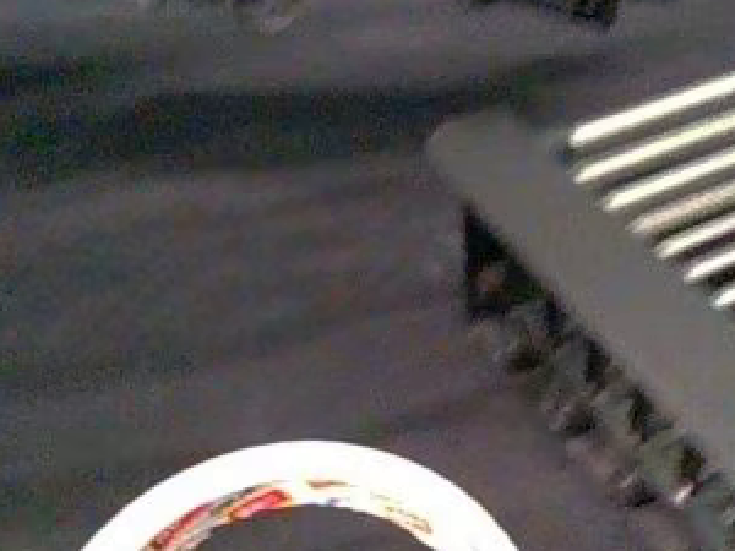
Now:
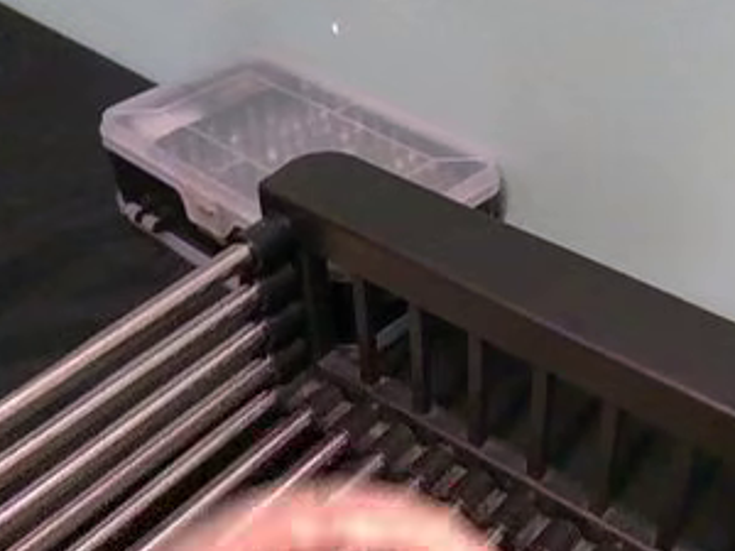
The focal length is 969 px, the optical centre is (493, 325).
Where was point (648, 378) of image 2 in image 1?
out of view
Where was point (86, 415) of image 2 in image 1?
out of view
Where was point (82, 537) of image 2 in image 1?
out of view
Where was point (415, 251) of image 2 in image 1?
out of view
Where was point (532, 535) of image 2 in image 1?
out of view
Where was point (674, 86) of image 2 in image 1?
out of view
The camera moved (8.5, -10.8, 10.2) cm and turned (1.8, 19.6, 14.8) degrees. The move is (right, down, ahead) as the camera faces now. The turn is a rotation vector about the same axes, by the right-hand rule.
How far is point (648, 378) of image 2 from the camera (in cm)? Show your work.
Match in image 1: out of view, so can't triangulate
Depth by eye ≈ 24.0 cm
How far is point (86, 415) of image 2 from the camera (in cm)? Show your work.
Match in image 1: out of view, so can't triangulate
Depth by eye ≈ 26.6 cm
